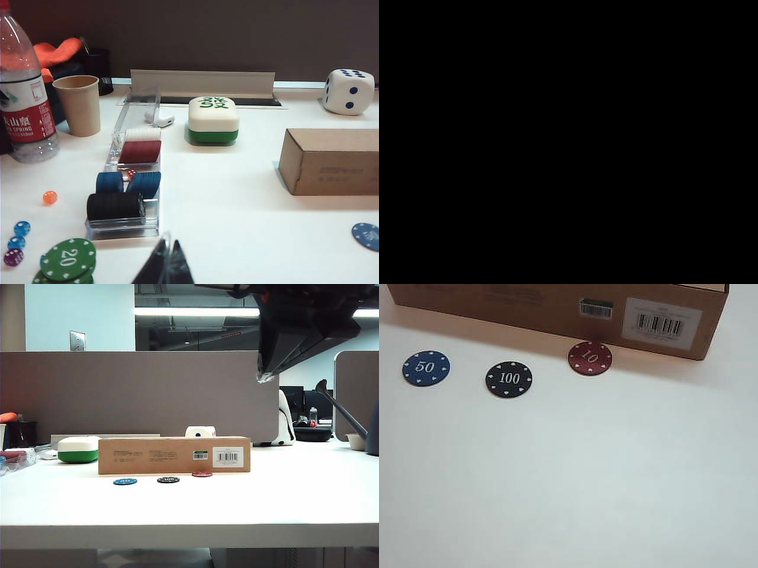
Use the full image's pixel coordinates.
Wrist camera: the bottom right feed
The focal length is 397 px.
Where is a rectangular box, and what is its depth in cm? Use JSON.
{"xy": [550, 296], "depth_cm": 32.9}
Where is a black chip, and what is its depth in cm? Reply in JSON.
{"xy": [509, 379], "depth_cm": 33.1}
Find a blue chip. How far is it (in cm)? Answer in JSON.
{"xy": [426, 367], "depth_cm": 33.6}
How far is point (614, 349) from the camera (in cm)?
35.2
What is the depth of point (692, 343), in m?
0.334
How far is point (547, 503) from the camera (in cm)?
27.6
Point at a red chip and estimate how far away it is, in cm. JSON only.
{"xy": [589, 357], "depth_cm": 34.5}
